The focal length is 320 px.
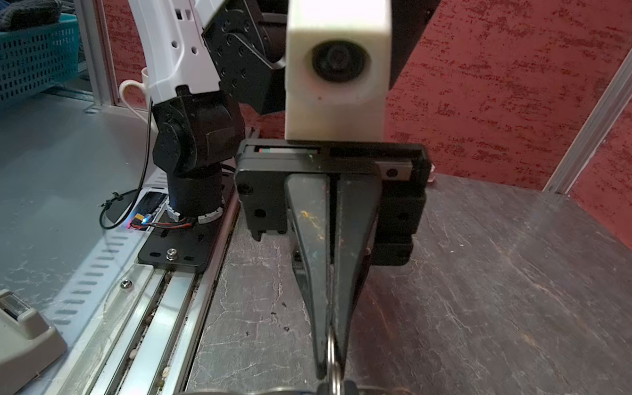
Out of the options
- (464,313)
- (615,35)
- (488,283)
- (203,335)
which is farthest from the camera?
(615,35)

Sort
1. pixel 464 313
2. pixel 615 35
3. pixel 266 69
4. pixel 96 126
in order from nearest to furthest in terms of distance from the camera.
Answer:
pixel 266 69 < pixel 464 313 < pixel 96 126 < pixel 615 35

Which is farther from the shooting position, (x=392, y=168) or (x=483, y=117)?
(x=483, y=117)

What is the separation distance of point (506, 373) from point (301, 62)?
34.7cm

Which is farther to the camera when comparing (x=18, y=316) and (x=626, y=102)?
(x=626, y=102)

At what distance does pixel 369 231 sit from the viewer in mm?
138

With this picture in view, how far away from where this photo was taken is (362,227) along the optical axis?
0.454 ft

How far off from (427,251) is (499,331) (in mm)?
133

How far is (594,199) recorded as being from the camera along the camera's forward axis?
0.679m

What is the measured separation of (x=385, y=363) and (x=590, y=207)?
2.247 feet

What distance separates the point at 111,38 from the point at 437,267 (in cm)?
67.0

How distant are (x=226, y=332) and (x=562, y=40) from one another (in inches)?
30.11

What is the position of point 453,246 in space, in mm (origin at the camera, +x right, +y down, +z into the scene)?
(211, 71, 471)

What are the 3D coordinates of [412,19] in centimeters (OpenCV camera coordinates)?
(5.4, -9.1, 18.2)

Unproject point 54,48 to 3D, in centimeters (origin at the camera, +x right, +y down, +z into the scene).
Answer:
(-47.3, -24.8, 61.9)

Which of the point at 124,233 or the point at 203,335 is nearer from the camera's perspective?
the point at 203,335

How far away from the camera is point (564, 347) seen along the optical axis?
0.343m

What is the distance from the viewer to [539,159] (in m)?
0.742

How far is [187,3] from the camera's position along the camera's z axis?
31.7 centimetres

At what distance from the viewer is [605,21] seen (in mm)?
604

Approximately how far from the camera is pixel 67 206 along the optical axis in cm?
39.7

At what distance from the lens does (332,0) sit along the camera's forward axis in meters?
0.104

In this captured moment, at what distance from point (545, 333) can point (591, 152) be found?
0.550 meters
